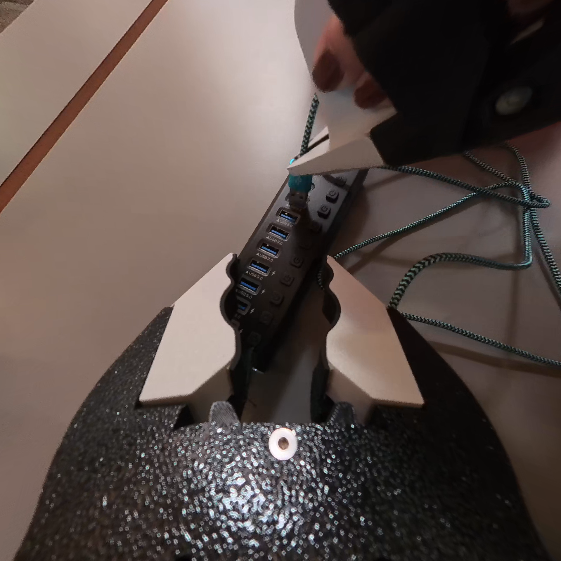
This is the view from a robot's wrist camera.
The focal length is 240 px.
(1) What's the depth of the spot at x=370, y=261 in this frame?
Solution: Looks like 17.2 cm.
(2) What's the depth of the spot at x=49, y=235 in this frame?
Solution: Looks like 19.4 cm.
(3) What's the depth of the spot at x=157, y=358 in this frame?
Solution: Looks like 7.2 cm.
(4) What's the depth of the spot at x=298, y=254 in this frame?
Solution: Looks like 15.2 cm.
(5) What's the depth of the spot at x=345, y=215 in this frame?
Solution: Looks like 17.3 cm.
